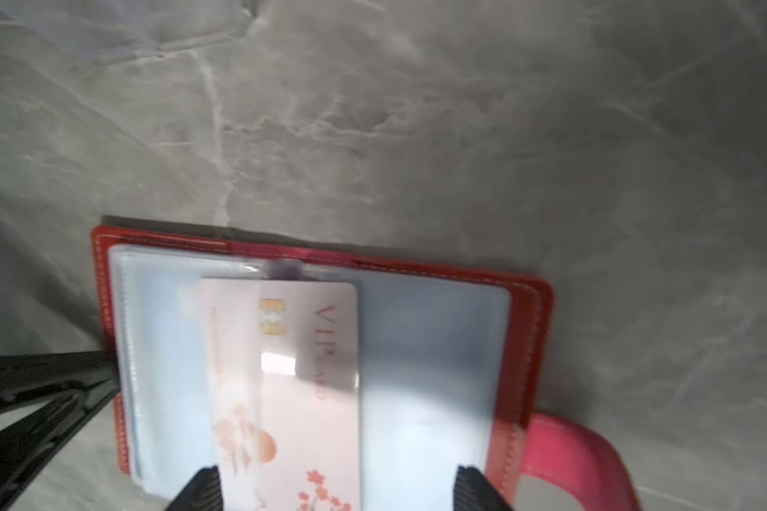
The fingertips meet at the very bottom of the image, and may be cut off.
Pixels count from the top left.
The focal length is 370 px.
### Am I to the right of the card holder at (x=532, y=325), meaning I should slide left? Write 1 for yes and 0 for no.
0

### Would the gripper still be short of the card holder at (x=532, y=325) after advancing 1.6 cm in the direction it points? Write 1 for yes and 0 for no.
1

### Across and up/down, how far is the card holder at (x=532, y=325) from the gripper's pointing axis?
right by 6.0 cm, up by 2.5 cm

